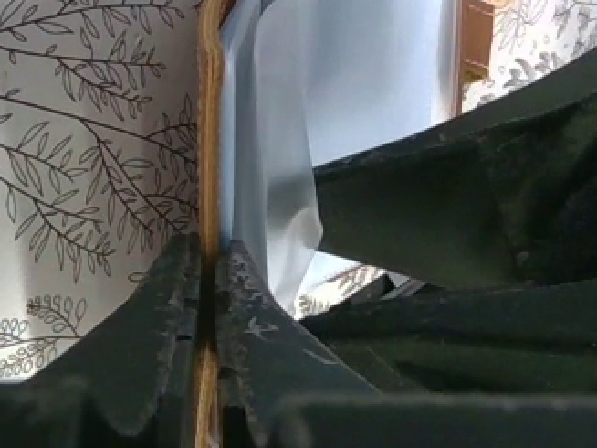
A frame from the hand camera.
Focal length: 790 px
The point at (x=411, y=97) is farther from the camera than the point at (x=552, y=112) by 67 mm.
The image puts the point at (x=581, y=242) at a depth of 187 mm.
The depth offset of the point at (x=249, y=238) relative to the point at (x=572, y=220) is -35 mm.
